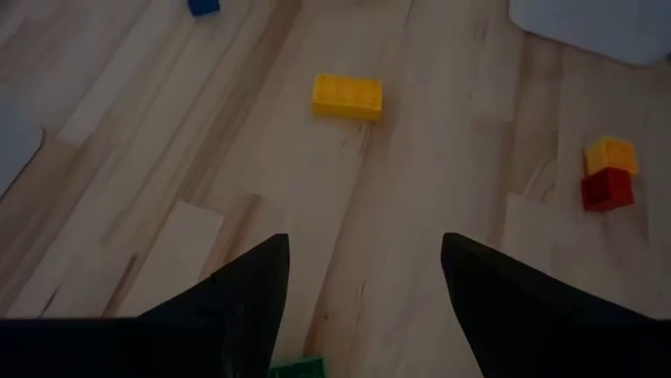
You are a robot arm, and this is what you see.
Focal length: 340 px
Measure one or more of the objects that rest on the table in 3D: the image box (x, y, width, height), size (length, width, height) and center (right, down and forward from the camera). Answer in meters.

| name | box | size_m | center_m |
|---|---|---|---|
| red toy brick | [581, 167, 53, 45] | [0.032, 0.021, 0.032] | [0.246, 0.003, 0.306] |

